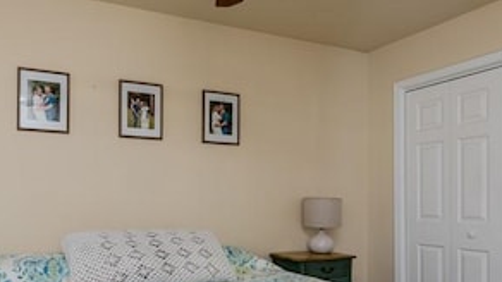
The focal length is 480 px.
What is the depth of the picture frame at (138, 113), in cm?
303.7
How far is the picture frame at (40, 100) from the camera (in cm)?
277.3
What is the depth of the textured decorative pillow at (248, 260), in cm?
276.8
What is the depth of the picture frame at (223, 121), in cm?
328.7
